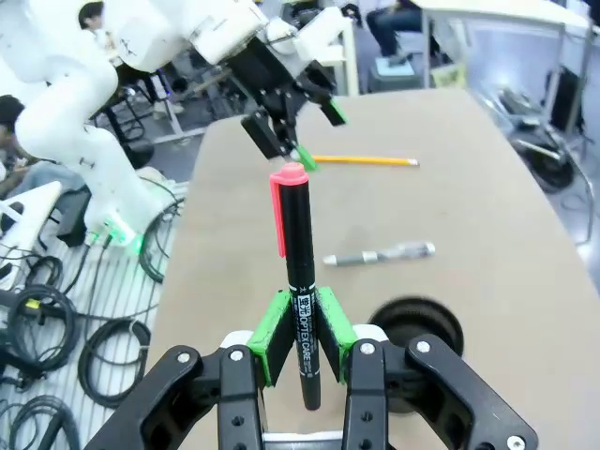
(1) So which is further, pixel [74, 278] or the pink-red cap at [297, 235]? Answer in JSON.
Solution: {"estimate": "pixel [74, 278]"}
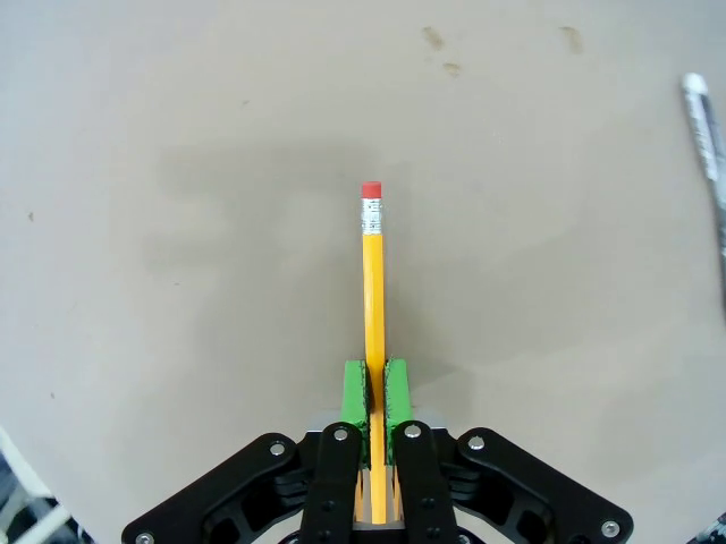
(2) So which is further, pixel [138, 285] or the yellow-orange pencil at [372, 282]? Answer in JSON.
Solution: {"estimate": "pixel [138, 285]"}
